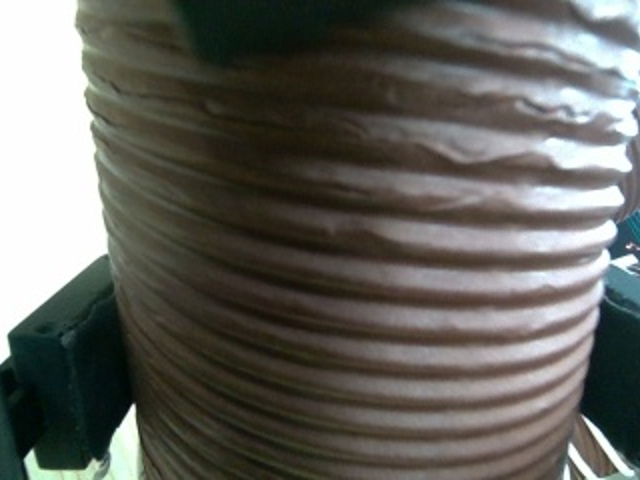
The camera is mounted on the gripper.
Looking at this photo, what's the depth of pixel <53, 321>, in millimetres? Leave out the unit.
60
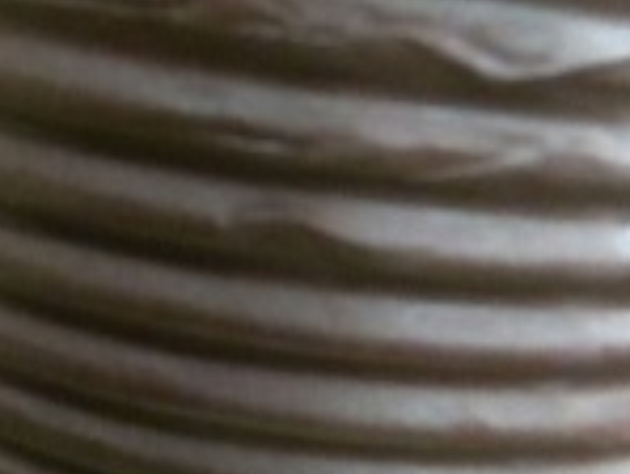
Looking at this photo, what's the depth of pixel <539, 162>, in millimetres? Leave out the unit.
44
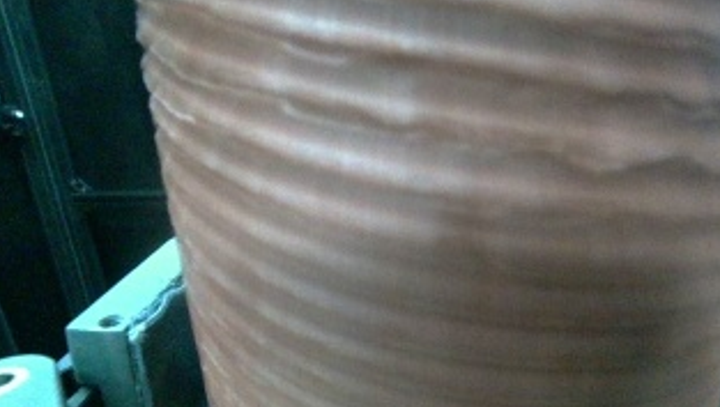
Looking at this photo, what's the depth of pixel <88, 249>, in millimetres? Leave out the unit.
1375
